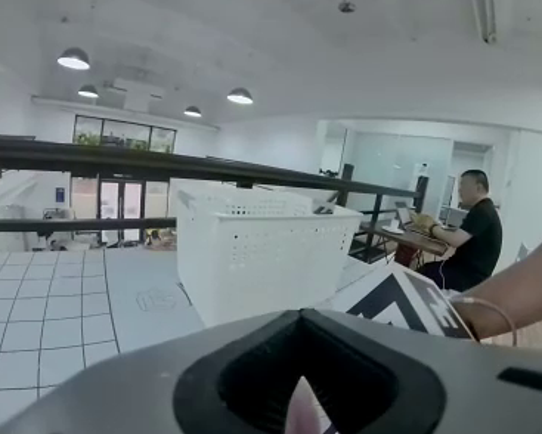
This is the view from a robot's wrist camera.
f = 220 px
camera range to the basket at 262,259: 0.34 meters.
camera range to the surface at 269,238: 0.33 meters.
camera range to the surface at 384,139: 4.56 meters.
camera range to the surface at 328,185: 1.23 meters.
